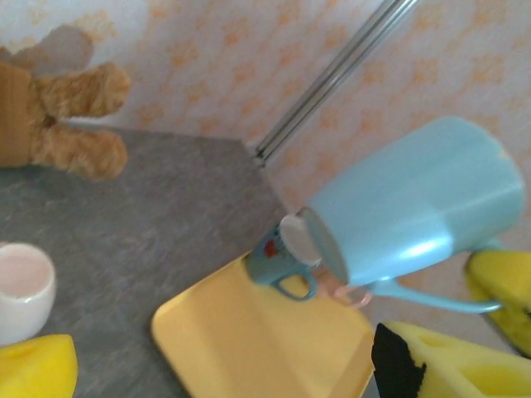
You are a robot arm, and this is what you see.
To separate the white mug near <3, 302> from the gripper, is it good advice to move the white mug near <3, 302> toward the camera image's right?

no

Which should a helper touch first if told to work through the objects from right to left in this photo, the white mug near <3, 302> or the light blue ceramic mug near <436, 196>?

the light blue ceramic mug

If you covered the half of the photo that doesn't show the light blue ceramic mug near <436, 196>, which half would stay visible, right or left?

right

